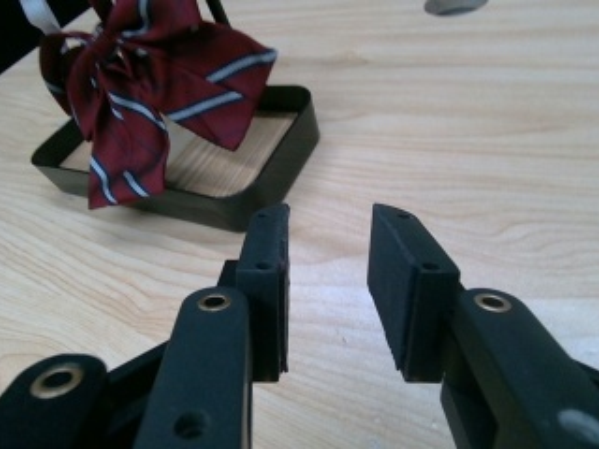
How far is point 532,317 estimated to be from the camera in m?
0.066

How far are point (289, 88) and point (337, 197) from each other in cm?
8.4

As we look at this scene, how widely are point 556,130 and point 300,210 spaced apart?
144 millimetres

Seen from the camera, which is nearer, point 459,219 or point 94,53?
point 459,219

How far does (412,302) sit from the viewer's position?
0.077 meters

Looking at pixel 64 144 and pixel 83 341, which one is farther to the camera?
pixel 64 144

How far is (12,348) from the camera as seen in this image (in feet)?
0.727

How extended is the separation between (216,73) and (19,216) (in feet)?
0.669

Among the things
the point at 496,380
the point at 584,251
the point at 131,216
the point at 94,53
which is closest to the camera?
the point at 496,380

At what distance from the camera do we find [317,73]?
0.315 m

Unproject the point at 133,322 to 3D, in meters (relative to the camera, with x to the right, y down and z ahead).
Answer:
(-0.086, 0.051, 0.210)

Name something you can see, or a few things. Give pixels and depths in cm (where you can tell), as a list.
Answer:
- tray [292, 131]: 23.1 cm
- bow tie [146, 86]

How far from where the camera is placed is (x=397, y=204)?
0.213 metres

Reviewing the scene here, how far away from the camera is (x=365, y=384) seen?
0.528ft

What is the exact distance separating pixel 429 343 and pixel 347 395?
0.305ft

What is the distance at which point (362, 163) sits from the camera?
23.9 centimetres

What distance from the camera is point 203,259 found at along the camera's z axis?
0.225m

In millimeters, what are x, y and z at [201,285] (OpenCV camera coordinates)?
(-52, 32, 214)
